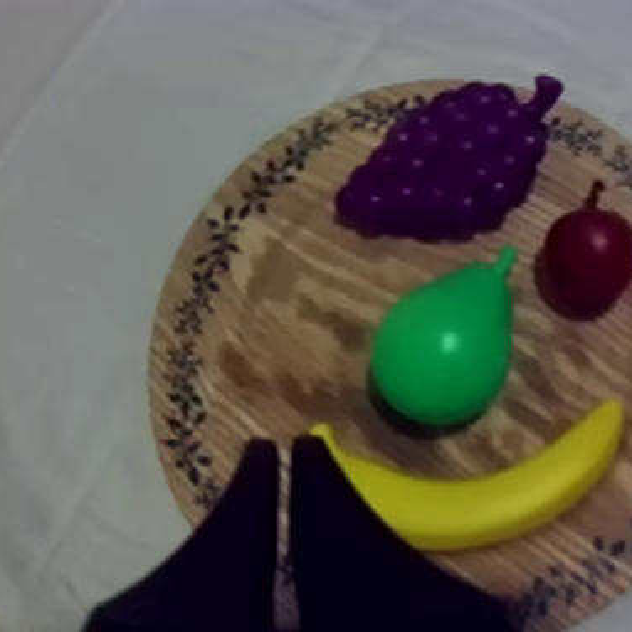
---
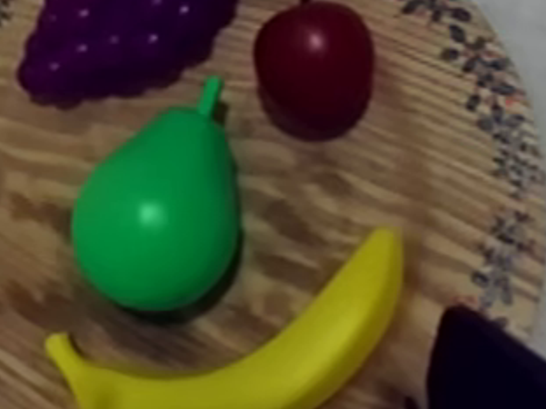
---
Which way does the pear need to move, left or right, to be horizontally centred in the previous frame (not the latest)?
left
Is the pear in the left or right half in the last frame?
left
